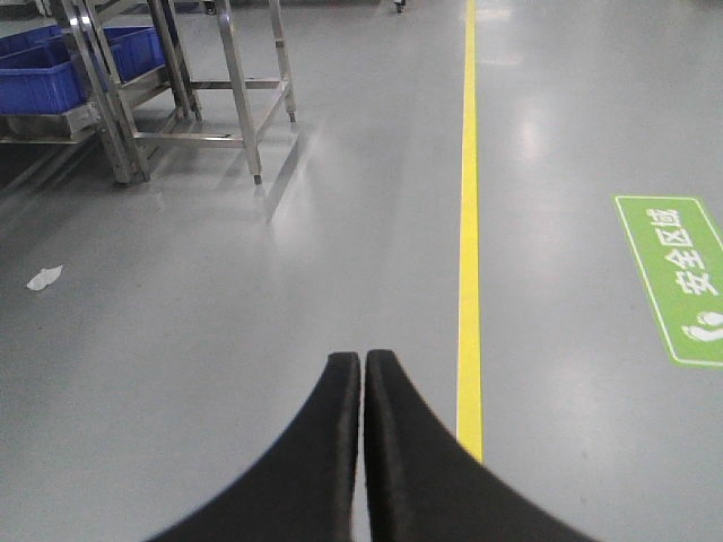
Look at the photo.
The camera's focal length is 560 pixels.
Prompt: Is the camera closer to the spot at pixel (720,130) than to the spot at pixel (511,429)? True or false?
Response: false

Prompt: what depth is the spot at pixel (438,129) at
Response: Maybe 2.4 metres.

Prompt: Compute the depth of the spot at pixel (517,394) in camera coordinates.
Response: 1.3 metres from the camera.

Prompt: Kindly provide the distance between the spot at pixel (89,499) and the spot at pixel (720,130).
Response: Looks like 2.6 metres.

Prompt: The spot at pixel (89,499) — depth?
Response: It's roughly 1.2 metres from the lens.

